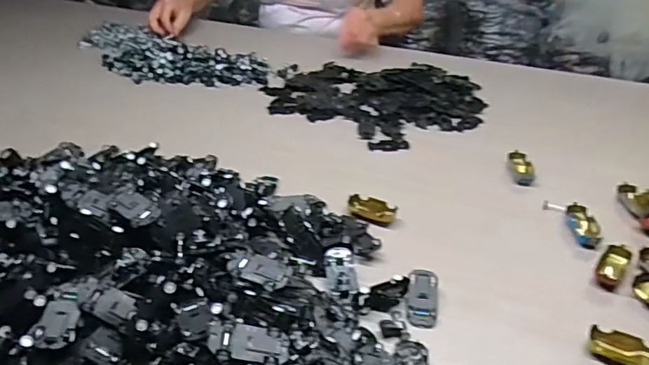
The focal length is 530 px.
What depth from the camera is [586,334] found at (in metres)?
0.507

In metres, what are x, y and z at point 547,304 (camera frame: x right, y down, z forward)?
(0.234, 0.128, 0.555)

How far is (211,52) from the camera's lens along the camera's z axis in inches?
41.33

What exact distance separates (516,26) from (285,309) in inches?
79.18

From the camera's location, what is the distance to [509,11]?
83.24 inches

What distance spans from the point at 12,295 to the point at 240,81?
1.997ft

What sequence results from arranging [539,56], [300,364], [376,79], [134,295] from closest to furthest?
[300,364]
[134,295]
[376,79]
[539,56]

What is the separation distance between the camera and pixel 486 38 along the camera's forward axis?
2189 mm

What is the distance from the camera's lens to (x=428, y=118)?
0.888 m

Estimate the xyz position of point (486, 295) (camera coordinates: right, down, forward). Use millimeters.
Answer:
(173, 121, 567)

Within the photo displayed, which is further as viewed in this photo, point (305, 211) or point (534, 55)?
point (534, 55)

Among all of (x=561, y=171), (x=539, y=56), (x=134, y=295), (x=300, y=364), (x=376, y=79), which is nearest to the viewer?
(x=300, y=364)

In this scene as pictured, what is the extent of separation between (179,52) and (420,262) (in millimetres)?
690

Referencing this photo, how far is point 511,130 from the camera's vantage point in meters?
0.857

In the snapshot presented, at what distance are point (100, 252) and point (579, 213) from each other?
0.558 m

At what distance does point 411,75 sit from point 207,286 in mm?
654

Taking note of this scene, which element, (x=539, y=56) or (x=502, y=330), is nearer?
(x=502, y=330)

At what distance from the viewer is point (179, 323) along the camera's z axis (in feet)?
1.436

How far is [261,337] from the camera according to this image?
0.430m

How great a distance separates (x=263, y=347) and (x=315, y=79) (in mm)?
672

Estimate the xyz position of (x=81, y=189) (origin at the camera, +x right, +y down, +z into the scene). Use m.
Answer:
(-0.252, 0.008, 0.550)

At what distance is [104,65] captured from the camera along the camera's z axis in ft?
3.490
